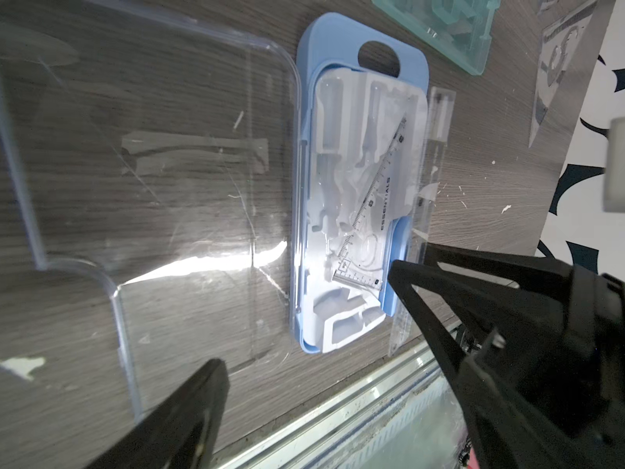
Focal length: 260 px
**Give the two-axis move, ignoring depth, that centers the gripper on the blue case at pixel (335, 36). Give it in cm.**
Right 0.0 cm, then up 10.9 cm

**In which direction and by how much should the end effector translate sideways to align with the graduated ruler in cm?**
Right 1.0 cm

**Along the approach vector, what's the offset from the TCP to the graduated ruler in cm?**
9.0 cm

